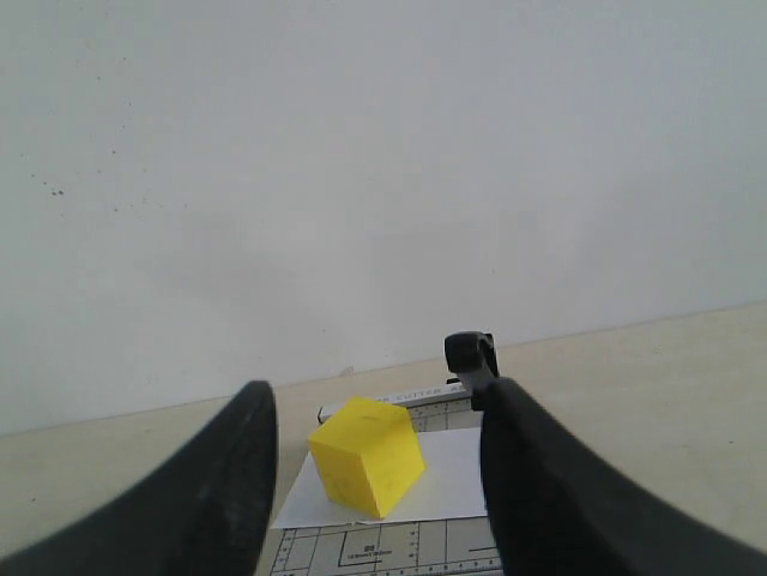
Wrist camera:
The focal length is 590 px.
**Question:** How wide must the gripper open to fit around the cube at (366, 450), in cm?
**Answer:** Maybe 8.4 cm.

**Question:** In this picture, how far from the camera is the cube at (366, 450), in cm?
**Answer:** 44.4 cm from the camera.

